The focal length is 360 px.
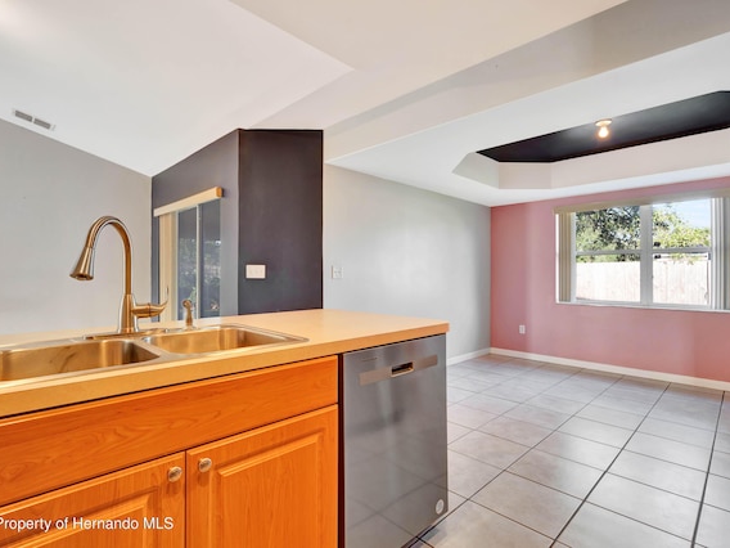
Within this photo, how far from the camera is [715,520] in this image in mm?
1721

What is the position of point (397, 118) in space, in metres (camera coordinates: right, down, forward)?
(0.24, -1.14, 2.67)

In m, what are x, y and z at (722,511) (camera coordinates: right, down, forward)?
(1.71, 1.14, 1.79)

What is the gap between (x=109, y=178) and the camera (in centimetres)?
422

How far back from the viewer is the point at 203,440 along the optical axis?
2.90ft

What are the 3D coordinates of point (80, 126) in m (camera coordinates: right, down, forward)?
(-2.75, -1.42, 3.42)

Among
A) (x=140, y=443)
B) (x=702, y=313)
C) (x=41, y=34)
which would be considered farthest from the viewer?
(x=702, y=313)

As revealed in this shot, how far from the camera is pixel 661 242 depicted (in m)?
4.05

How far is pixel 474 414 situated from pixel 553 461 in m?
0.78

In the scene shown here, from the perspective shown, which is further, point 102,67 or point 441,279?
point 441,279

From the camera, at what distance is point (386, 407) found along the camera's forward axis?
134cm

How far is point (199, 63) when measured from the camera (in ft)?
7.25

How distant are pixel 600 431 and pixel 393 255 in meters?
2.25

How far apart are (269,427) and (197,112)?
2.73m

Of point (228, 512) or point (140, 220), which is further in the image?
point (140, 220)

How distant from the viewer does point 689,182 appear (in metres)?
3.80

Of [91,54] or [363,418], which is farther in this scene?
[91,54]

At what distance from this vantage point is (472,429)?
273cm

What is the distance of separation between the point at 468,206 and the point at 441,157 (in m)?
1.87

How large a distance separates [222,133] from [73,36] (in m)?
1.12

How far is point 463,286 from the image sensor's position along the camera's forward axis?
4750mm

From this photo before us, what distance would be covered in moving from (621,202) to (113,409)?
495 cm

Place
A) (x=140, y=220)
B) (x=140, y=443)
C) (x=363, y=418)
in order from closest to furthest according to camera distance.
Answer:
(x=140, y=443) < (x=363, y=418) < (x=140, y=220)
